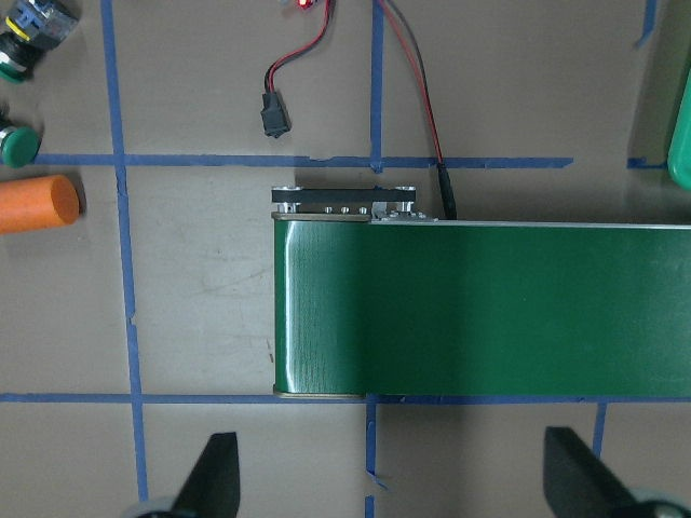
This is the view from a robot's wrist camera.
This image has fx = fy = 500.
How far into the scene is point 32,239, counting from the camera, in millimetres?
I'd estimate 454 mm.
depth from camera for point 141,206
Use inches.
It's about 17.7 in away.
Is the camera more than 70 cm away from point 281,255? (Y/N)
N
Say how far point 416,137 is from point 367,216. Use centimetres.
They're about 10.2 cm apart.
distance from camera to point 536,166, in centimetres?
44.3 cm or so.
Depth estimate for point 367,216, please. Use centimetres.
The depth is 38.3 cm.
